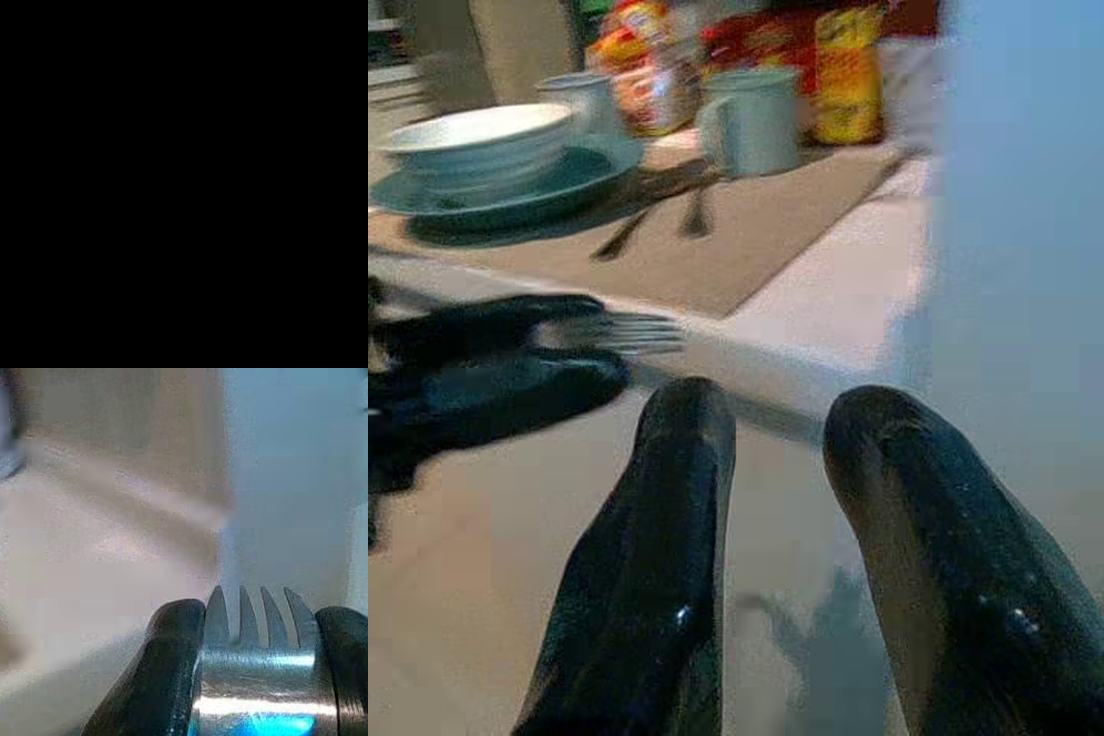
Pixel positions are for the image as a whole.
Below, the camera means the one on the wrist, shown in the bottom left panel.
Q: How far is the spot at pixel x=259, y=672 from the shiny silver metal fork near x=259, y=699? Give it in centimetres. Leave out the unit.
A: 0.6
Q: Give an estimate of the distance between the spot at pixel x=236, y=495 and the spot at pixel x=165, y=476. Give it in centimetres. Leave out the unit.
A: 4.6
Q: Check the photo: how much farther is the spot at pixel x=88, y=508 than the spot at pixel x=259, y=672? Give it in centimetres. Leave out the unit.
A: 27.6
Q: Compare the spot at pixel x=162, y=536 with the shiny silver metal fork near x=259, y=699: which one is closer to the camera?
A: shiny silver metal fork near x=259, y=699
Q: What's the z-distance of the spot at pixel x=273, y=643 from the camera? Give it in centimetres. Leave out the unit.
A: 8.7
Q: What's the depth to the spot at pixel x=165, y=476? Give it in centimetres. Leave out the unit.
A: 26.0
